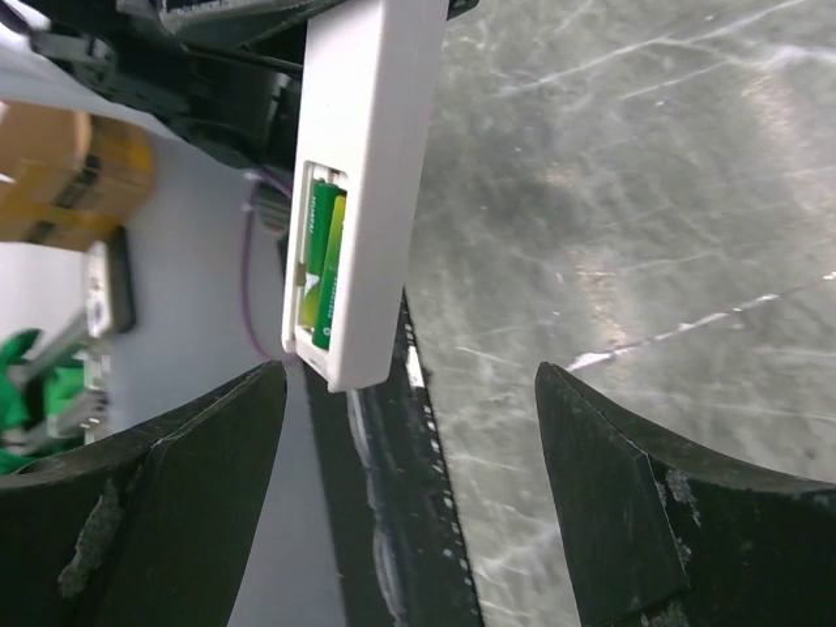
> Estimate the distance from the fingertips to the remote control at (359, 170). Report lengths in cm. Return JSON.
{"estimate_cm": 5.9}
